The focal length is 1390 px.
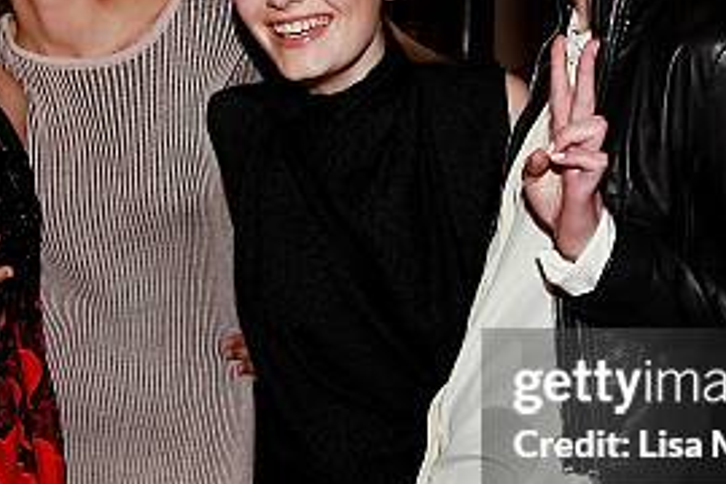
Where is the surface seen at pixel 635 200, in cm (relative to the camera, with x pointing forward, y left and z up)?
(152, -30, 5)

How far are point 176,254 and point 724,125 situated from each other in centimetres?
92

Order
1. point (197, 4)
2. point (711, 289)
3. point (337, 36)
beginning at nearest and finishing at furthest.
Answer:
point (711, 289) < point (337, 36) < point (197, 4)

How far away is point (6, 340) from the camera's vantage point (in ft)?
5.95

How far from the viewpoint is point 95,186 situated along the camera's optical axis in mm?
2040

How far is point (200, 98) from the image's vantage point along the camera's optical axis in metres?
2.07

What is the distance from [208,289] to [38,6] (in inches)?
19.4

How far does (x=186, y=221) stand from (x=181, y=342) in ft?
0.59

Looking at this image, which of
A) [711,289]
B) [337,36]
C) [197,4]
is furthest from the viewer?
[197,4]

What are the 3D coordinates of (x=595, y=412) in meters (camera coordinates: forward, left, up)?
(1.51, -0.25, -0.18)

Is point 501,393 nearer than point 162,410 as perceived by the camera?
Yes

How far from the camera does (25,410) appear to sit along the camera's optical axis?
72.5 inches

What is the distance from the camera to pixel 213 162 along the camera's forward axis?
207cm

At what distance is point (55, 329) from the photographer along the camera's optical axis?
6.74 ft

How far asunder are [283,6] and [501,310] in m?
0.51

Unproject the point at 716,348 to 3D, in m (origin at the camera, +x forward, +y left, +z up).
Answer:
(1.48, -0.37, -0.11)

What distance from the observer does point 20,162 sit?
193 cm

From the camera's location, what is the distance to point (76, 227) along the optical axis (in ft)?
6.69

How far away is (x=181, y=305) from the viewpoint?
6.79 ft

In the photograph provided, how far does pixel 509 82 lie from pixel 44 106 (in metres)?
0.70

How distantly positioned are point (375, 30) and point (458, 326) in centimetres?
43

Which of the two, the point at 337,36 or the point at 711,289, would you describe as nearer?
the point at 711,289

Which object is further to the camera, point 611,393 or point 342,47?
point 342,47
